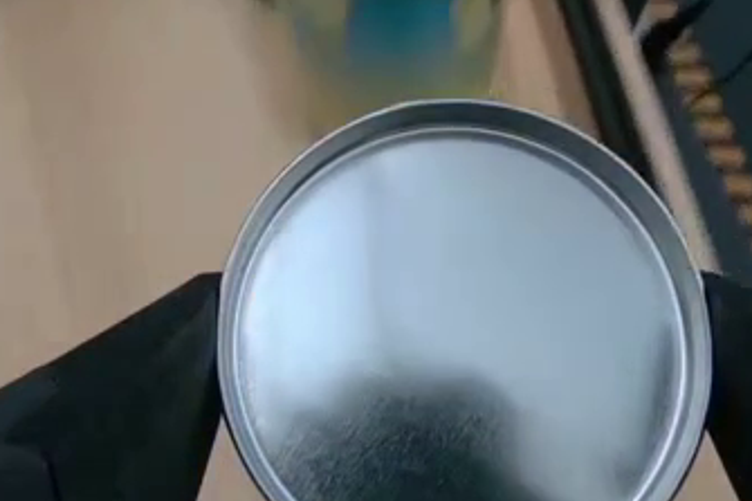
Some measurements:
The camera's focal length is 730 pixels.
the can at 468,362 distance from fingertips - 13 mm
